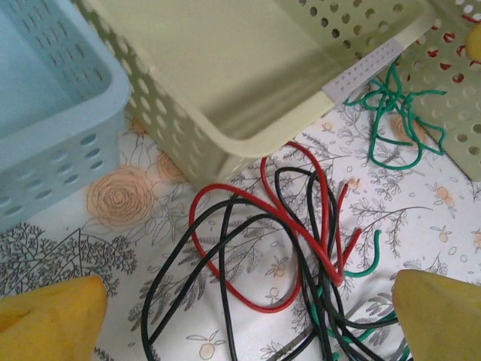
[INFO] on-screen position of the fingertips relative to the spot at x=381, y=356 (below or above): above
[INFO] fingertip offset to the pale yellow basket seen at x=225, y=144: 0.4 in left, then 1.3 in up, then 1.7 in forward
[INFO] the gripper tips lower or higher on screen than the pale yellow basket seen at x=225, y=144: lower
